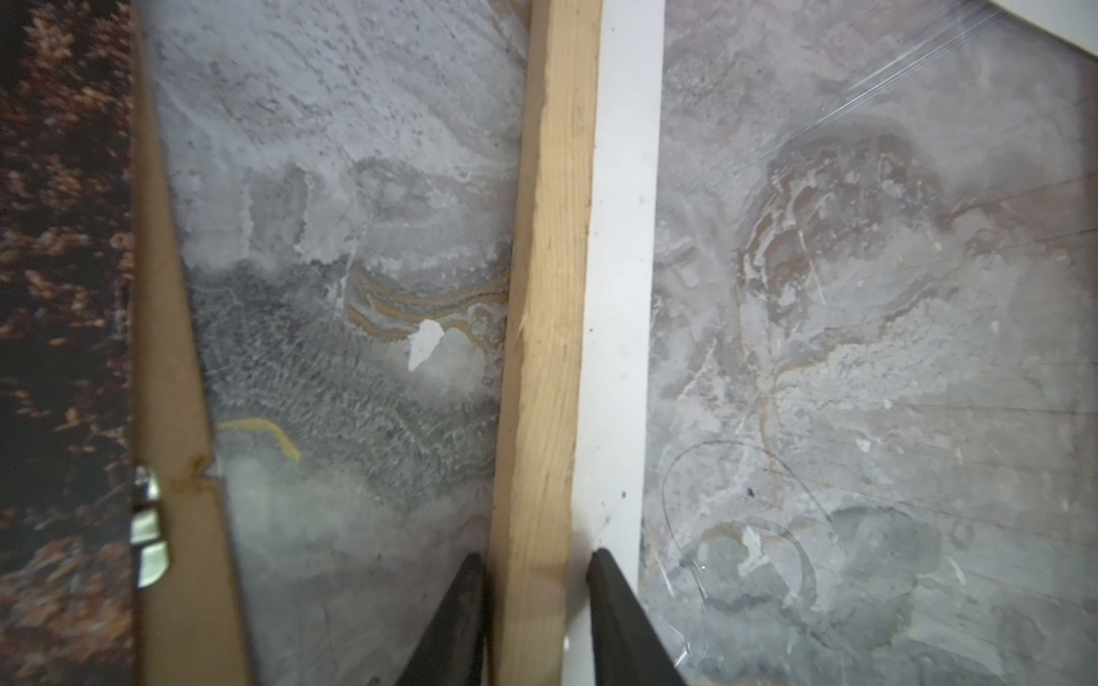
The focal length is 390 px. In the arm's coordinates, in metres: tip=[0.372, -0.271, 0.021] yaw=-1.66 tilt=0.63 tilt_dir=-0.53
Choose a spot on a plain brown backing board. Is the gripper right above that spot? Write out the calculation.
Plain brown backing board: pixel (166, 356)
Spot straight below the gripper: (534, 576)
Error right in the picture ≈ -0.079 m
Error up in the picture ≈ 0.049 m
Picture right, in the arm's axes = (cos(yaw), sin(yaw)) = (cos(-1.66), sin(-1.66)) = (-0.089, -0.996)
Picture up, in the arm's axes = (-sin(yaw), cos(yaw)) = (0.996, -0.089)
Move = error right · picture right + error up · picture up = -0.079 · (-0.089, -0.996) + 0.049 · (0.996, -0.089) = (0.056, 0.074) m
Target = tip + move = (0.372, -0.271) + (0.056, 0.074) = (0.428, -0.197) m
Length of the move = √(0.056² + 0.074²) = 0.093 m
Lined up (within 0.02 m)? 0.093 ≥ 0.02, so no
